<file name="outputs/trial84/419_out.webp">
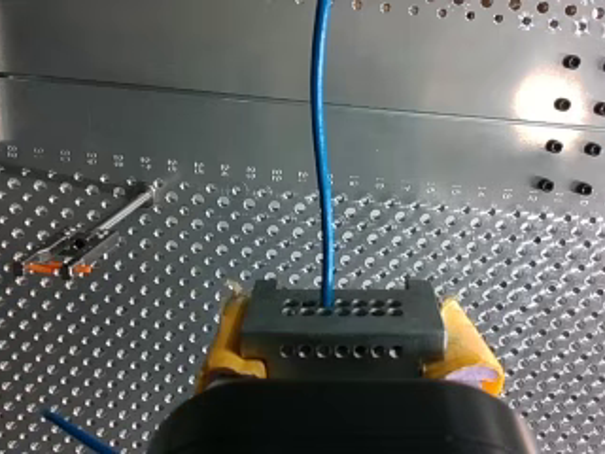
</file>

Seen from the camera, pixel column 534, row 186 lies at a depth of 43.3cm.
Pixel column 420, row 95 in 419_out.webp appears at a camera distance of 41.8cm.
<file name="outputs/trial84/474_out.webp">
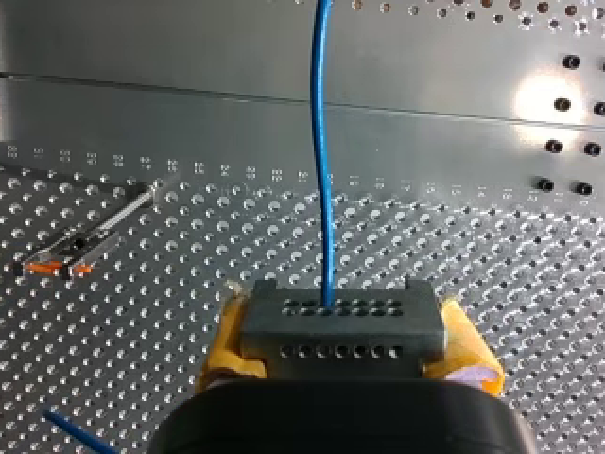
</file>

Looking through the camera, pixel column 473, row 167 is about 43.2cm away.
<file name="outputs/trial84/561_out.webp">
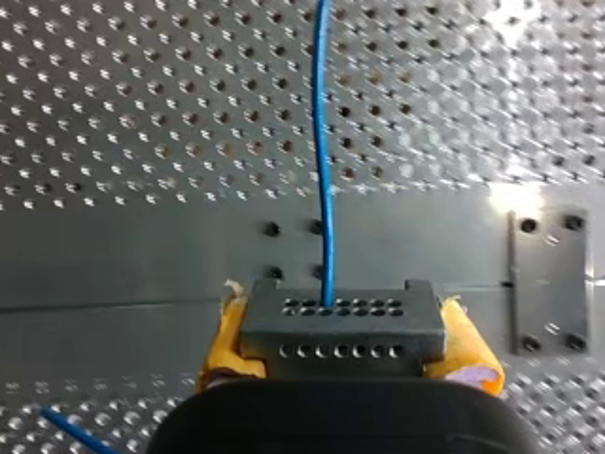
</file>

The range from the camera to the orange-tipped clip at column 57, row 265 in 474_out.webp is 29.8cm.
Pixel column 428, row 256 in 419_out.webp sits 45.4cm from the camera.
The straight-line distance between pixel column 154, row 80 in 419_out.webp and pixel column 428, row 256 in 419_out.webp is 24.8cm.
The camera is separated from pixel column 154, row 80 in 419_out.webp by 42.5cm.
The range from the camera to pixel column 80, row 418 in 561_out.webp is 40.1cm.
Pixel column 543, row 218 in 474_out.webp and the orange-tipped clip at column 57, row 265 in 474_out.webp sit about 34.7cm from each other.
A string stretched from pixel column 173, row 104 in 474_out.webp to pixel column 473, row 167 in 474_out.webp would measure 23.1cm.
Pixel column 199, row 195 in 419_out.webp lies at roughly 45.0cm from the camera.
